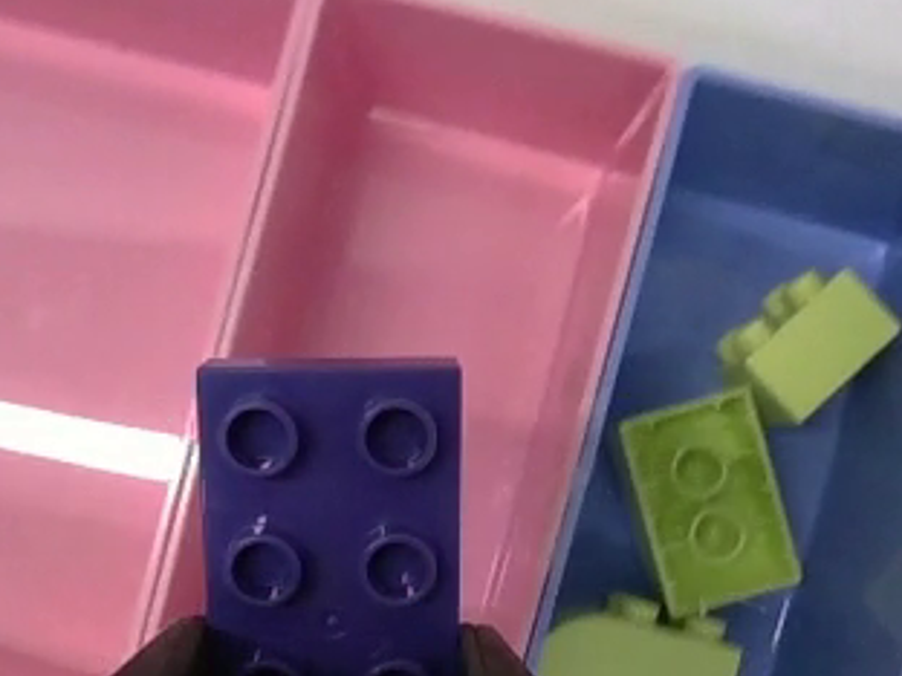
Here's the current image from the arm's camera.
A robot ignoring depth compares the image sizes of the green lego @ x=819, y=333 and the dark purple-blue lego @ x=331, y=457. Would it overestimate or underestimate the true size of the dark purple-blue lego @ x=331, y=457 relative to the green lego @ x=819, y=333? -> overestimate
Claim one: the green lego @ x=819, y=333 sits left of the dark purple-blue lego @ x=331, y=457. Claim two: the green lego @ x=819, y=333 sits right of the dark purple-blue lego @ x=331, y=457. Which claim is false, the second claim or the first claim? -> the first claim
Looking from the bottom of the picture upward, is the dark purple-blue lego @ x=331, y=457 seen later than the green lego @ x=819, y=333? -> no
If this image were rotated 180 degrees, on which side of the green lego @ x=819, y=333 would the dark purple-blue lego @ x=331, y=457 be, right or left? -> right
